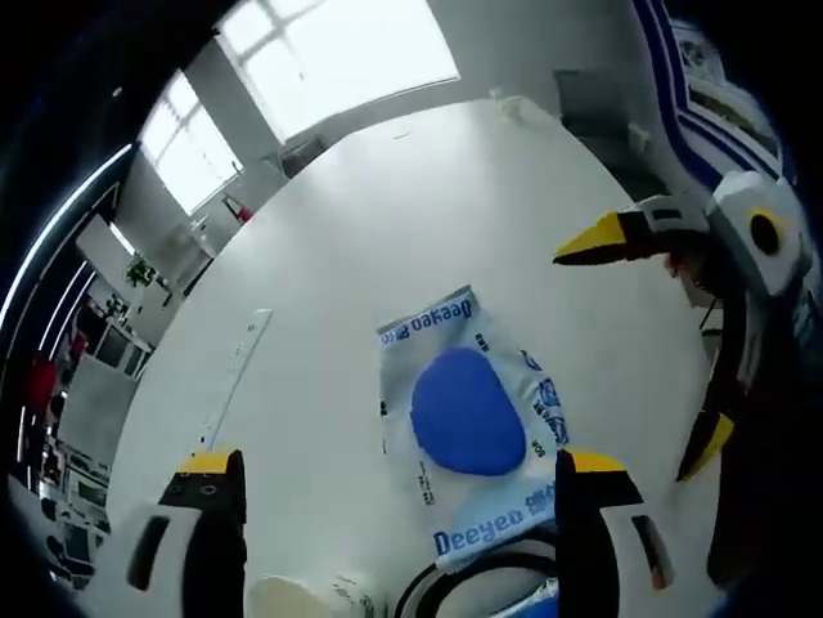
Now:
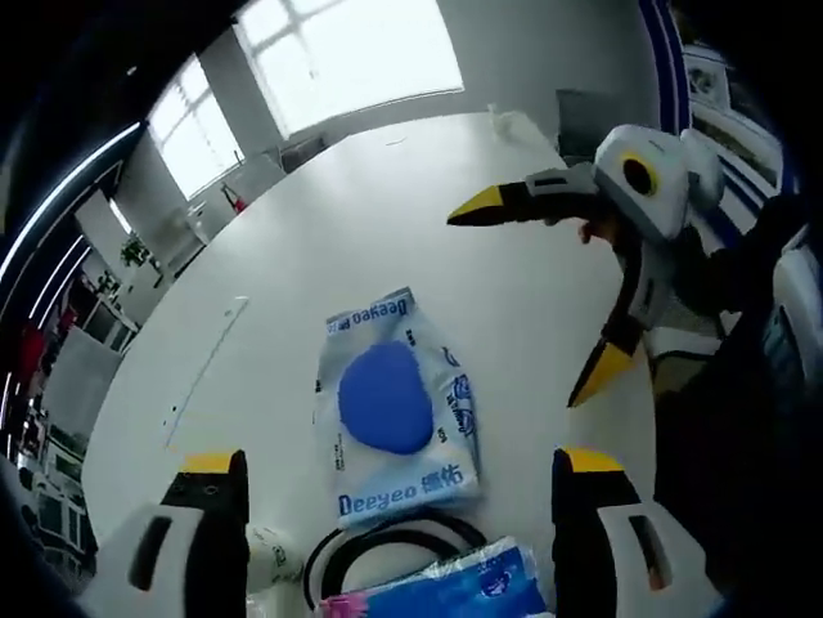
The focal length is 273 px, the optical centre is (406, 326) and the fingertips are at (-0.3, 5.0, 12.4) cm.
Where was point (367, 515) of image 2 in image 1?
[470, 551]
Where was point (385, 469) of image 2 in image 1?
[481, 495]
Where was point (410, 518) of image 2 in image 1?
[512, 541]
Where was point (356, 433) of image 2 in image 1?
[440, 458]
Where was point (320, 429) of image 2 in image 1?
[395, 458]
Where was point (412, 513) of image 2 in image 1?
[517, 538]
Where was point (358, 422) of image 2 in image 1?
[440, 446]
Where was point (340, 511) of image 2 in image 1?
[437, 551]
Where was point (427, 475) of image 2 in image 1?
[531, 495]
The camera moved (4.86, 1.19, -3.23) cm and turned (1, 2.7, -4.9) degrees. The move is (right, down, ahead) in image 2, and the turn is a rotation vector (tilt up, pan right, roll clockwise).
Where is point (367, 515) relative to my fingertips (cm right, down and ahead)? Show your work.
Same point in image 1: (470, 551)
Lens distortion: too large to triangulate
Depth by eye ≈ 15.6 cm
Right of the camera ≈ -2.7 cm
Down from the camera ≈ 13.1 cm
From the fingertips = (right, down, depth) - fingertips = (-2.7, 13.1, 15.6) - (-0.3, 5.0, 12.4) = (-2.4, 8.1, 3.2) cm
Is that point where the fingertips would close? no
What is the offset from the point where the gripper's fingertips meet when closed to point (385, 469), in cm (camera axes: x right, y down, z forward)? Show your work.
Same point in image 1: (481, 495)
Lens distortion: too large to triangulate
Depth by eye ≈ 18.2 cm
Right of the camera ≈ -1.6 cm
Down from the camera ≈ 10.5 cm
From the fingertips = (right, down, depth) - fingertips = (-1.6, 10.5, 18.2) - (-0.3, 5.0, 12.4) = (-1.3, 5.5, 5.8) cm
Is that point where the fingertips would close? no
